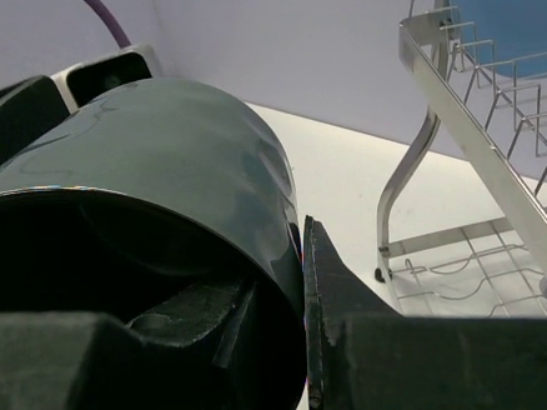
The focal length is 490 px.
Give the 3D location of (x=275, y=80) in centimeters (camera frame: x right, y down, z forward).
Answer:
(0.4, -24.1, 93.9)

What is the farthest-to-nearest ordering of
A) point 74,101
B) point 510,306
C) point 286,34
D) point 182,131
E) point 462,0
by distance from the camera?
point 286,34 → point 510,306 → point 462,0 → point 74,101 → point 182,131

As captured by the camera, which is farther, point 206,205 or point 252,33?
point 252,33

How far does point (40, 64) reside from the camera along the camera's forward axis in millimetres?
844

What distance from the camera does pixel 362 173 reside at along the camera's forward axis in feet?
2.68

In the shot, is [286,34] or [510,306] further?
[286,34]

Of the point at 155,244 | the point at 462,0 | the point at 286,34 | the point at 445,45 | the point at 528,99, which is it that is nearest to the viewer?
the point at 155,244

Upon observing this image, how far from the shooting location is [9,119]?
18.9cm

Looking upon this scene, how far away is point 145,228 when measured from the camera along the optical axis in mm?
166

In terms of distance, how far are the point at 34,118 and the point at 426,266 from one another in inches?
21.08

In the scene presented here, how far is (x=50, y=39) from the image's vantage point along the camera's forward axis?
0.84m

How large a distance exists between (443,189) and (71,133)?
0.71m

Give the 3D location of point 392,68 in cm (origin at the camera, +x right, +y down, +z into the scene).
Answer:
(19.3, -22.1, 76.9)

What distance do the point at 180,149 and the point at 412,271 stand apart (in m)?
0.56

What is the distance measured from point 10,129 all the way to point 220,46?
0.83 metres

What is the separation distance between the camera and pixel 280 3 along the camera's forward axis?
808mm

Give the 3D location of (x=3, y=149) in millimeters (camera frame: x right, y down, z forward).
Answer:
(-98, -20, 183)

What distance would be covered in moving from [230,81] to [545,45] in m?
0.72

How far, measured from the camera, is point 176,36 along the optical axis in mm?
1020

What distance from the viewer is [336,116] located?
0.91m

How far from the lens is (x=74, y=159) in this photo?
104 mm

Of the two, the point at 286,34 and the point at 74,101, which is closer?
the point at 74,101
